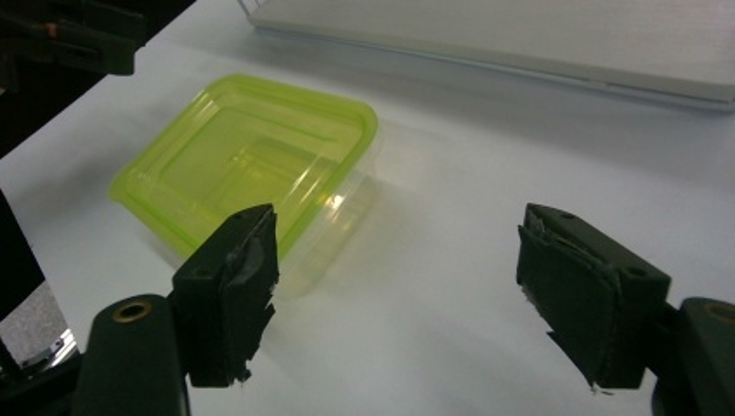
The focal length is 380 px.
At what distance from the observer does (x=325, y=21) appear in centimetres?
32.3

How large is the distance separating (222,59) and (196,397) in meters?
0.32

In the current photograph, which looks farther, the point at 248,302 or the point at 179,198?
the point at 179,198

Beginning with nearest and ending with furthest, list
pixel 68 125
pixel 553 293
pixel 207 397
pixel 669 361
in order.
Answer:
pixel 669 361 < pixel 553 293 < pixel 207 397 < pixel 68 125

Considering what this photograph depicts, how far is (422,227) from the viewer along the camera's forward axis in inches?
7.82

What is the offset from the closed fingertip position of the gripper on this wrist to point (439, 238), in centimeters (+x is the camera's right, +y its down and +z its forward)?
(2.8, 0.7, 7.9)

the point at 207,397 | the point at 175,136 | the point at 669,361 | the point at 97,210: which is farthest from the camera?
the point at 97,210

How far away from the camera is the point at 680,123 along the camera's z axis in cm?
18.0

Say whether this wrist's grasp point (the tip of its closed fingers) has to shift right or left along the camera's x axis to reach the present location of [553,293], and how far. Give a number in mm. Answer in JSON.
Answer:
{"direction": "right", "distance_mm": 34}

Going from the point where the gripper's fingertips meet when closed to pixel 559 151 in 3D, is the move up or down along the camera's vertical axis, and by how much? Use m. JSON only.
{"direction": "up", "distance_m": 0.038}

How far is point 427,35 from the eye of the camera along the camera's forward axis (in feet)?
0.86

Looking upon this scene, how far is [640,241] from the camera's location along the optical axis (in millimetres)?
158

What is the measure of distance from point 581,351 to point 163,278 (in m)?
0.24

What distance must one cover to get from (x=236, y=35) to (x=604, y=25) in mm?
341

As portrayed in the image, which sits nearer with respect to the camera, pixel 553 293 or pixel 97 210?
pixel 553 293

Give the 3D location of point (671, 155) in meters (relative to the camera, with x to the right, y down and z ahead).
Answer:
(0.142, -0.025, 0.173)

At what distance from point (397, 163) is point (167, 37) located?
0.39m

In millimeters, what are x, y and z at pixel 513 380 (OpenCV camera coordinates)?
(58, 67, 146)

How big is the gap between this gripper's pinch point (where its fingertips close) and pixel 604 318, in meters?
0.06

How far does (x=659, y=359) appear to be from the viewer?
67 millimetres

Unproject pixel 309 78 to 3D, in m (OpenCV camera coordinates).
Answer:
(-0.046, -0.107, 0.309)

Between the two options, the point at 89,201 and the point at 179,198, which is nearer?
the point at 179,198

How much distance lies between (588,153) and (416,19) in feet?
0.53

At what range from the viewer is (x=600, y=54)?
20.1cm

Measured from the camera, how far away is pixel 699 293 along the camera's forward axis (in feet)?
0.46

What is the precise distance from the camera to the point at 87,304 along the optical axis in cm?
25.3

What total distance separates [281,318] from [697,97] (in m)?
0.23
